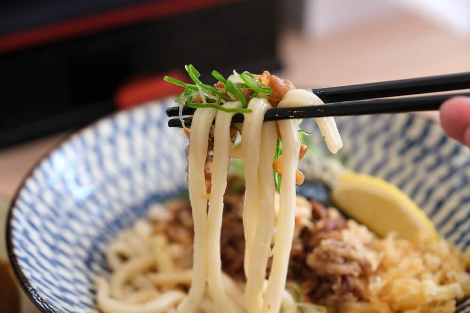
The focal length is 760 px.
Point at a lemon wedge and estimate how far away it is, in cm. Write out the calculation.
Pixel: (380, 206)
Endpoints: (335, 184), (438, 235)
Size in the image = √((438 - 335)² + (235 - 184)²) = 115 px
Real size ≈ 5.7 cm
Depth = focal length · real size / size in the image = 760 · 5.7 / 115 = 37.7 cm
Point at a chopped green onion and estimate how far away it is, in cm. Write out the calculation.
Pixel: (218, 108)
Endpoints: (187, 103), (251, 111)
Size in the image = √((251 - 187)² + (111 - 103)²) = 64 px
Real size ≈ 2.5 cm
Depth = focal length · real size / size in the image = 760 · 2.5 / 64 = 29.7 cm
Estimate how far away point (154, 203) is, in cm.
42.2
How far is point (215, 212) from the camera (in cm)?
30.9
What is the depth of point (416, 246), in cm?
35.7
